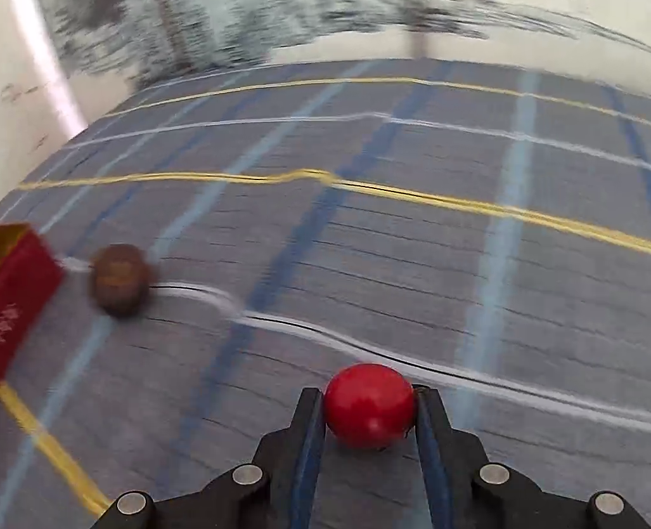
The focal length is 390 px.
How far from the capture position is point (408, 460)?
0.121 m

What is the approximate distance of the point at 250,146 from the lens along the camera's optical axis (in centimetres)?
32.9

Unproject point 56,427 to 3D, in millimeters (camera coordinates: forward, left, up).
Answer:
(159, 147, -81)

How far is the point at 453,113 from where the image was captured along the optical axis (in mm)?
313

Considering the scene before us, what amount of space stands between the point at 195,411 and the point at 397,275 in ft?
0.367

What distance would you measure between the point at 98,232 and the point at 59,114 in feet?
3.385

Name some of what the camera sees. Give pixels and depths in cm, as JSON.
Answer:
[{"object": "small red fruit", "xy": [369, 404], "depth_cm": 10.6}, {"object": "brown round fruit", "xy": [120, 280], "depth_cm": 19.4}]

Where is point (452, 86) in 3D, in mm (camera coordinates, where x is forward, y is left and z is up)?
(365, -127, 189)

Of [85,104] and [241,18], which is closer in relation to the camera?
[241,18]

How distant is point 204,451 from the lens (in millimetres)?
138

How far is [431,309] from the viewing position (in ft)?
0.549

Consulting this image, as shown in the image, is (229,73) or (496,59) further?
(229,73)

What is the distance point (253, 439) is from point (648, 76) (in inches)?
25.75

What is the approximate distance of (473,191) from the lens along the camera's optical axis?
225mm

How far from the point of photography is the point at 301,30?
1.994 feet

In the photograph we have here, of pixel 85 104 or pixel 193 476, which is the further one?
pixel 85 104

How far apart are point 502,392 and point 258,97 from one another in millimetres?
423

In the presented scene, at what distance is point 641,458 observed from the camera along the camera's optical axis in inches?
3.73
